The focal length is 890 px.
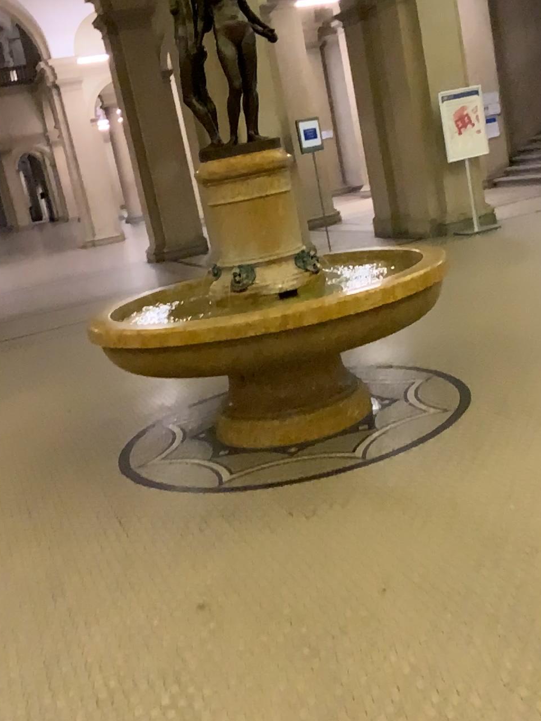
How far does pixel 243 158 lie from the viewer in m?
4.52

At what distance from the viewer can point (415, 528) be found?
3386mm

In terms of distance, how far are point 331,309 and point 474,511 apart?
1.14 m

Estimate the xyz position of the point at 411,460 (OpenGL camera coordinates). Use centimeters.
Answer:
(64, -46, -408)

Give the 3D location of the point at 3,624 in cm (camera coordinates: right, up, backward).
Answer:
(-95, -94, -328)

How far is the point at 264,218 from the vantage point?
4577 mm

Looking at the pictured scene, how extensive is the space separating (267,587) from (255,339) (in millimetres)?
1192

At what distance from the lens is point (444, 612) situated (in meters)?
2.76

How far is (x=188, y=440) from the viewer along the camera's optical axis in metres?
4.85

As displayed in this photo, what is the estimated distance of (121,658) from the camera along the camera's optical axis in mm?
2879

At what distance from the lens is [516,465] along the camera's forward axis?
12.4 feet

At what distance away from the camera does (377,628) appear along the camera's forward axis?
2748mm

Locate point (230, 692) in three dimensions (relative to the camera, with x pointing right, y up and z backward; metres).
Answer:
(-0.11, -0.94, -2.58)

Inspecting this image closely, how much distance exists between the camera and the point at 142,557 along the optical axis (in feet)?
11.8
